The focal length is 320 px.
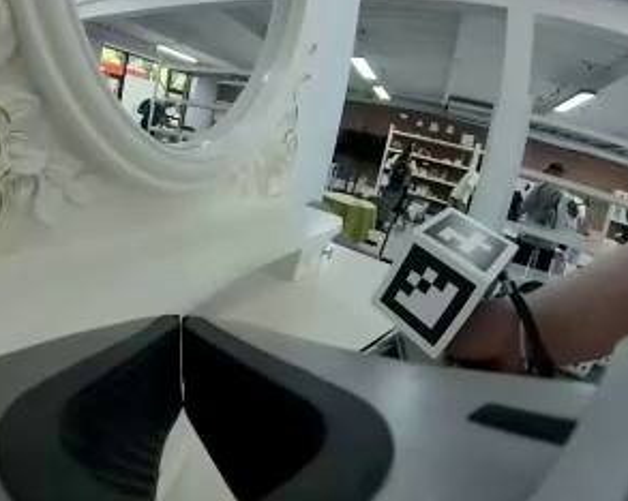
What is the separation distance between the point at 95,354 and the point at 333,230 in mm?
564

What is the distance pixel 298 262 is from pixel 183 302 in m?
0.319

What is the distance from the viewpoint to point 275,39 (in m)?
0.493

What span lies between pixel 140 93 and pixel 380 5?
286.0cm

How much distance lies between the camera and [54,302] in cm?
17.5

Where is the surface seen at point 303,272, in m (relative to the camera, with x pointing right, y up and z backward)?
(-0.018, -0.039, -0.585)

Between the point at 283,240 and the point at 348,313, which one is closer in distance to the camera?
the point at 283,240

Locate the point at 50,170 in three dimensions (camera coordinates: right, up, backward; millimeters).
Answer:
(-199, 54, -188)

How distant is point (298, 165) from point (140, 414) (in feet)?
2.352

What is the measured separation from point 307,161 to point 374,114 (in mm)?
5597

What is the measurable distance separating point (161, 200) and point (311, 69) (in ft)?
1.360

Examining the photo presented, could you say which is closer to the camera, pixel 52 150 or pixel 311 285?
pixel 52 150

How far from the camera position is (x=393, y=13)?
2.945 metres

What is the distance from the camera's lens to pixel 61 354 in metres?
0.069

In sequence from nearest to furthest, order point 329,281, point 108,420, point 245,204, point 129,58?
point 108,420 → point 245,204 → point 329,281 → point 129,58

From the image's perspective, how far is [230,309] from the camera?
16.69 inches

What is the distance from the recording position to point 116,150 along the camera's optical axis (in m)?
0.231

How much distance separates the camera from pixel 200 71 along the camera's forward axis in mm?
3151

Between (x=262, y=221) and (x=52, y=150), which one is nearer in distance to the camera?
(x=52, y=150)

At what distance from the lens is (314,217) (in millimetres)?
641

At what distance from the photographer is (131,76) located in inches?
119.27

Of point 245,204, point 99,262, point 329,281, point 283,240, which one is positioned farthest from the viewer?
point 329,281

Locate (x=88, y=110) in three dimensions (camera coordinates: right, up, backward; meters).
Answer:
(-0.166, 0.103, -0.188)
